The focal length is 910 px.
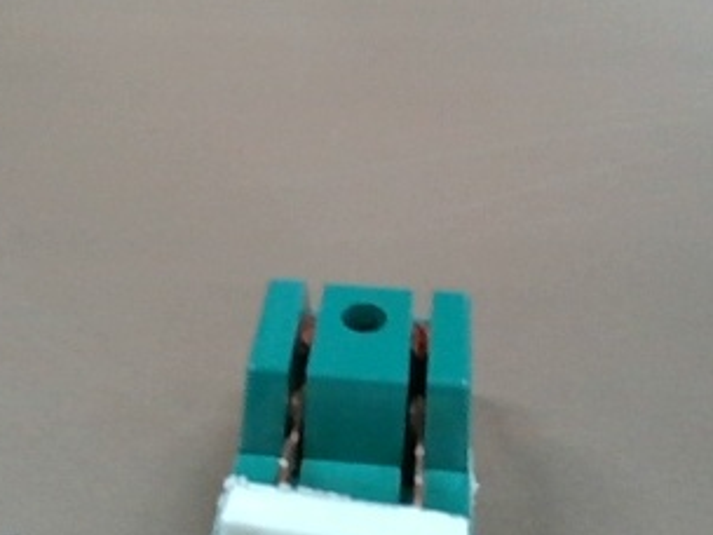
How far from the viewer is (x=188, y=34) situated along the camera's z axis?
0.40 m

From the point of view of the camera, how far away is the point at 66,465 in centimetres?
20.3

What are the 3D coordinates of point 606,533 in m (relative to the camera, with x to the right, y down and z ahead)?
(0.052, 0.056, 0.192)

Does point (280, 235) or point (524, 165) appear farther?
point (524, 165)

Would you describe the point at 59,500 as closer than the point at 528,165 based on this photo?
Yes

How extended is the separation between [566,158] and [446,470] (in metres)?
0.18

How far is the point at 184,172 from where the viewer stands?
12.04 inches

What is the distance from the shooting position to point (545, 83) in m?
0.36

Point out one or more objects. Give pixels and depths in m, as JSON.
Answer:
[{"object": "load switch", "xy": [355, 402], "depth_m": 0.161}]

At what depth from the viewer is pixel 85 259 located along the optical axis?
0.871 feet

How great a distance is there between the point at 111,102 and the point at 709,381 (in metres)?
0.24

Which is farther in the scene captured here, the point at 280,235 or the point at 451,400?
the point at 280,235

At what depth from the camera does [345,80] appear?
36.4 centimetres

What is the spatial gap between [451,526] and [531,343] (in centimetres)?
10.7

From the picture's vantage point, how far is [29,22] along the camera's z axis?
1.339 feet

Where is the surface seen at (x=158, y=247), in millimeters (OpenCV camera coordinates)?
(-59, -6, 270)

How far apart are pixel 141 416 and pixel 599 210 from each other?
15.9 cm

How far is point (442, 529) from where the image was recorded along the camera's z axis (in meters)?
0.14
